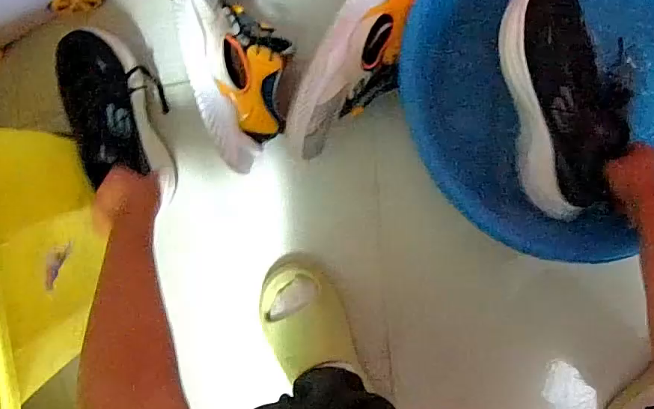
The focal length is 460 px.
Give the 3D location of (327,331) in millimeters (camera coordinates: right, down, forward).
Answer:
(-2, 155, 559)

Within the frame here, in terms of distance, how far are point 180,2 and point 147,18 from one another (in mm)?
151

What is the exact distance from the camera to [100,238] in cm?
45.3

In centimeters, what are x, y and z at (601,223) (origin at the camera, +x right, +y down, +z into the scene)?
(30.5, 1.5, 45.3)

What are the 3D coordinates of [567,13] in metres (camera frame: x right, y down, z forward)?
(0.249, -0.222, 0.431)

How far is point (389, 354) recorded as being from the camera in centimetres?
59.7

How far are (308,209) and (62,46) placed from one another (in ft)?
1.403

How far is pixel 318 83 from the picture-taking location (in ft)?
1.465

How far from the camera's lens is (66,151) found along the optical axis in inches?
19.32

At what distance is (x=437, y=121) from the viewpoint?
0.450 meters

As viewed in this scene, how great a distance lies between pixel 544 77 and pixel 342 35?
21.5 centimetres

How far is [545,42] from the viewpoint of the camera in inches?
17.15

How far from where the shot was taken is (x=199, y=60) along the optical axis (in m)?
0.481

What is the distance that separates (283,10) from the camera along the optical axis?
1.819 feet

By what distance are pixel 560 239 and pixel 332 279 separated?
285 millimetres

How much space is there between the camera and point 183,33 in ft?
1.538
